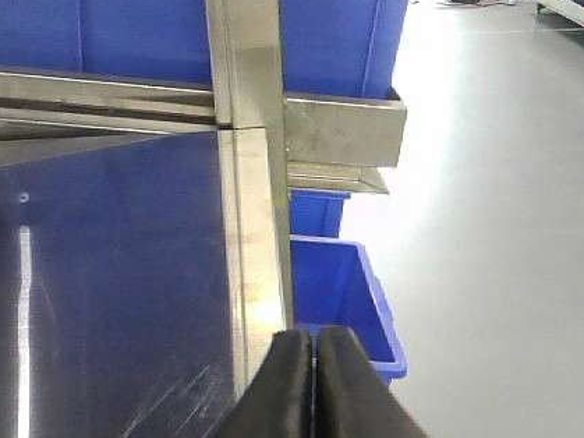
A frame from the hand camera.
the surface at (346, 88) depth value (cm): 73
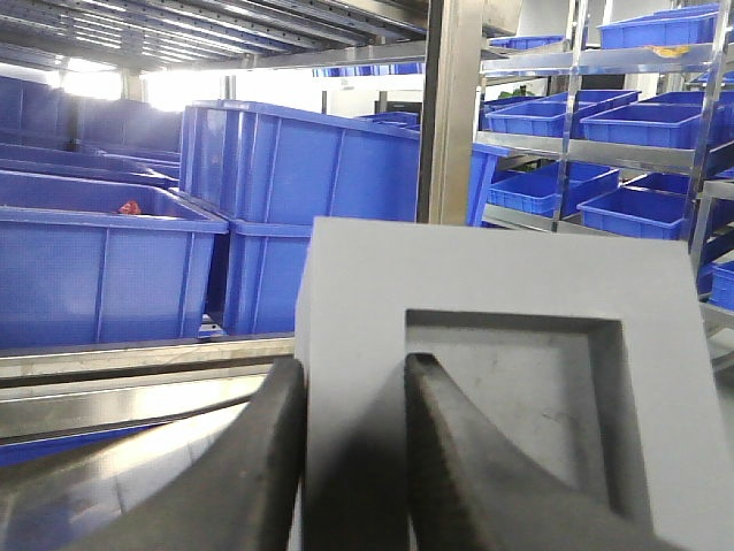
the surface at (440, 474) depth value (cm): 8
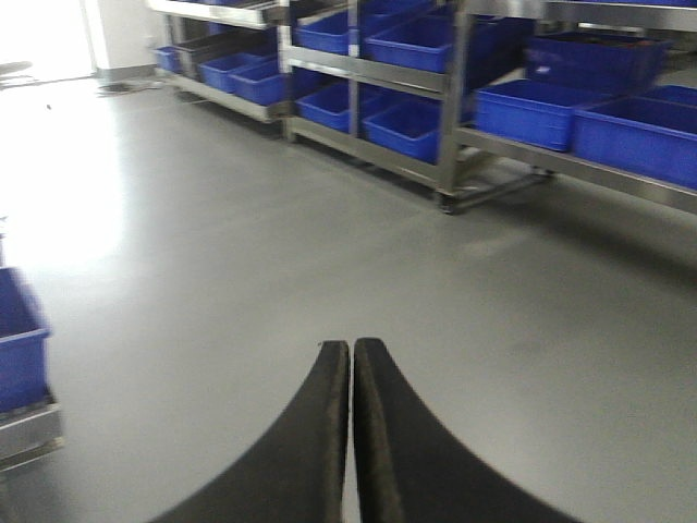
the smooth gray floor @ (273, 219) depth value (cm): 240
